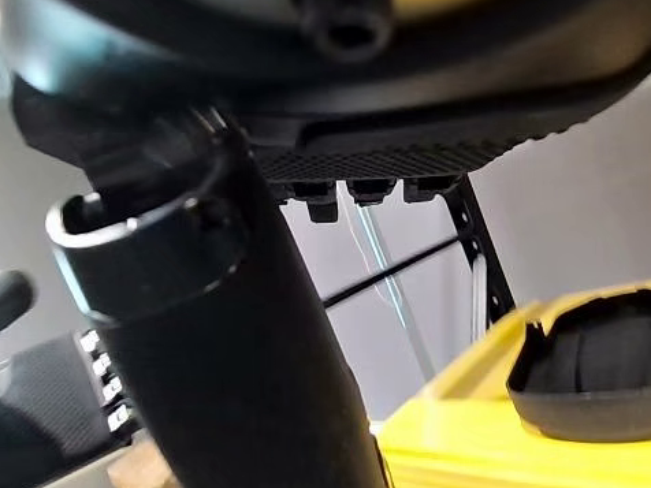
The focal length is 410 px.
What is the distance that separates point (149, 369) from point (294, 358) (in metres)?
0.02

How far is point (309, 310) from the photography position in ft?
0.22

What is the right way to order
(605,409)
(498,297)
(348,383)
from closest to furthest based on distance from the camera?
(348,383)
(605,409)
(498,297)

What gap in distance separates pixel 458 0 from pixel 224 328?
0.167 ft

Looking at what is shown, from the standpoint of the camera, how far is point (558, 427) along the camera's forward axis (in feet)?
1.02

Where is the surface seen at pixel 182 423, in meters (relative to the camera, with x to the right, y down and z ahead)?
(-0.022, 0.028, 0.063)

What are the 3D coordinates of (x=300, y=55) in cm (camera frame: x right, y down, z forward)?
(-0.3, -2.3, 5.4)

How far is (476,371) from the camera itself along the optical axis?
518 mm

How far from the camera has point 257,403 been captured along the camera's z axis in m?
0.06

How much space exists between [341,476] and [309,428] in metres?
0.01

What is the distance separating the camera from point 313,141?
0.218ft

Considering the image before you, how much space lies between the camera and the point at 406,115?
0.06 m

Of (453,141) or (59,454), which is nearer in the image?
(453,141)

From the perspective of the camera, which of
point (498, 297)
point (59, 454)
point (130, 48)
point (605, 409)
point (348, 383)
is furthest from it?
point (498, 297)

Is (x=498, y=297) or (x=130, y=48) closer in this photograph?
(x=130, y=48)

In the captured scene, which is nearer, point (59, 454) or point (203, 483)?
point (203, 483)

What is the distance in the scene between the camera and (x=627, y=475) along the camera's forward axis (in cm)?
25.8

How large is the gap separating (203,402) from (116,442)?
24.1 cm

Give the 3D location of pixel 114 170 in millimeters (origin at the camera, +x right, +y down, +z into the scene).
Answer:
(-29, -10, 59)

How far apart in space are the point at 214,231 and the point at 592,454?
0.35 meters

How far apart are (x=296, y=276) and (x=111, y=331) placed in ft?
0.09

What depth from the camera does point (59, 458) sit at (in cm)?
23.3

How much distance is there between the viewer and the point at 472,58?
0.178 feet
